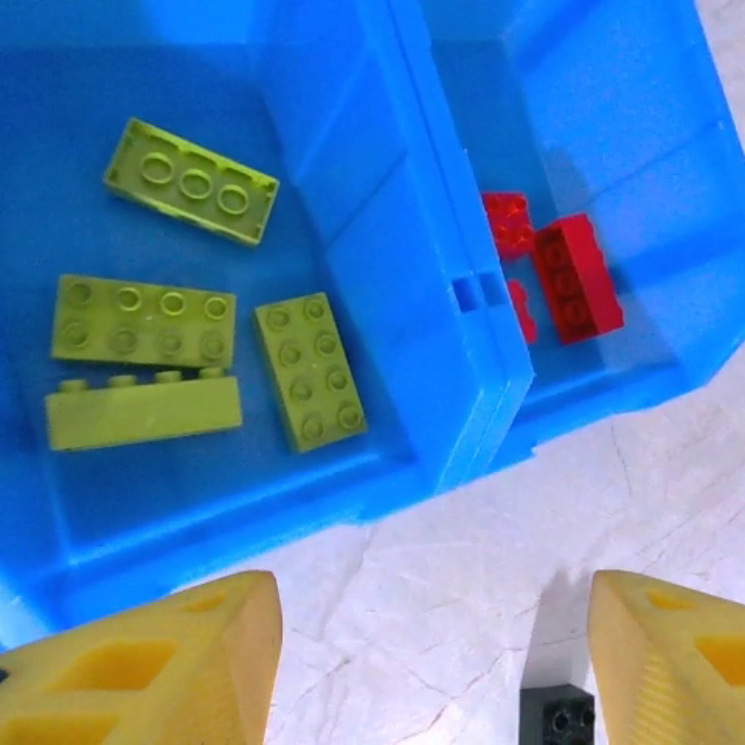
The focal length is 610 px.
> Would a gripper moving from the red lego located at (573, 275) to the lime green lego located at (163, 171) need to go leftward in the frame?
yes
> To stop the red lego located at (573, 275) from being pushed sideways into the lime green lego located at (163, 171), which side of the red lego located at (573, 275) should a stopper go on, right or left, as the camera sees it?
left
